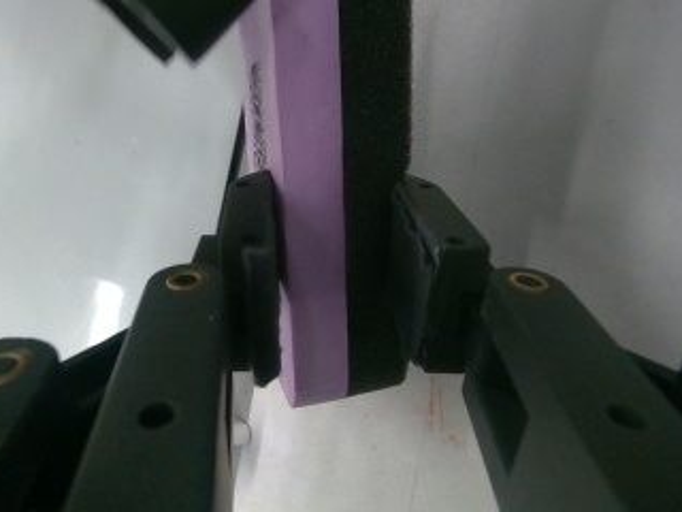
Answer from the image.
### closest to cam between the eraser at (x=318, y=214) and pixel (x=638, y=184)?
the eraser at (x=318, y=214)

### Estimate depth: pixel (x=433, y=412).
14.4 cm

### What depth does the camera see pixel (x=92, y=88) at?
17.4 cm

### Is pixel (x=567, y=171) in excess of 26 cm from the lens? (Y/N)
N

